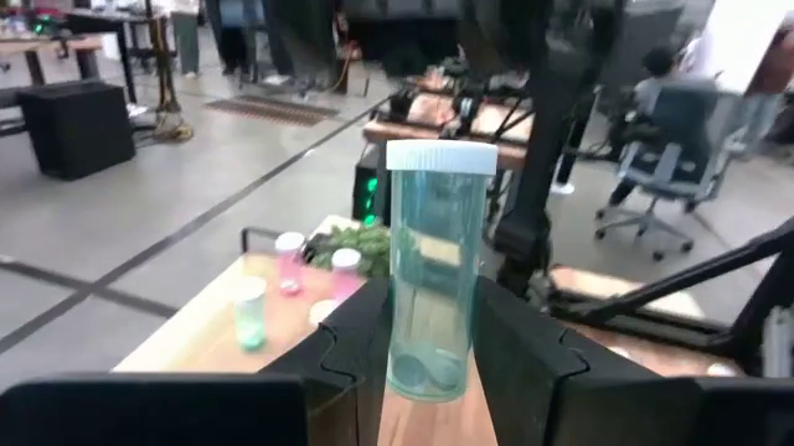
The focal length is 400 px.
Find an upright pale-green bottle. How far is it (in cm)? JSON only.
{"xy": [434, 265], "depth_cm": 9.9}
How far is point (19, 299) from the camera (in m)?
1.699
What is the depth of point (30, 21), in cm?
279.6
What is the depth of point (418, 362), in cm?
10.2
